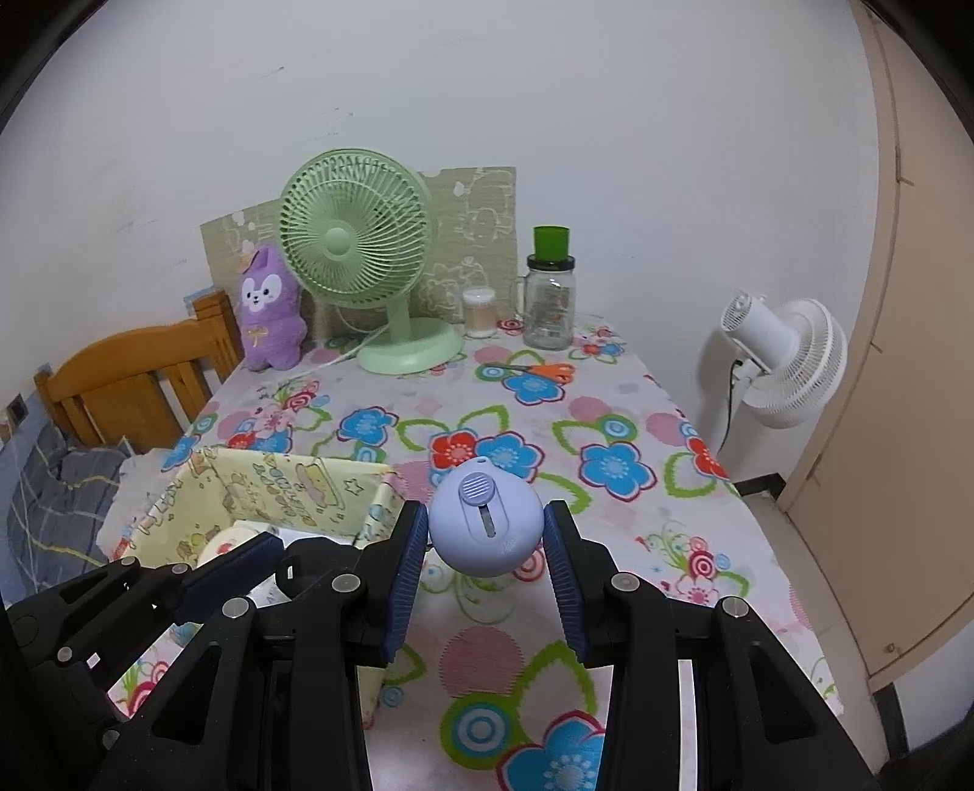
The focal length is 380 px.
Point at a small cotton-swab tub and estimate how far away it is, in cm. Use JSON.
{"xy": [478, 312], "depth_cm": 59.3}
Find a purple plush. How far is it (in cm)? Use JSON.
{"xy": [267, 310], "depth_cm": 52.4}
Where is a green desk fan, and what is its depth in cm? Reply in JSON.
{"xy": [360, 243], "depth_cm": 37.8}
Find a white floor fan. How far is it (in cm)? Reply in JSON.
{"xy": [785, 359], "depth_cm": 53.9}
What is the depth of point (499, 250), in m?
0.609
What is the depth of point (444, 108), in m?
0.446
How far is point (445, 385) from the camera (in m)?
0.499
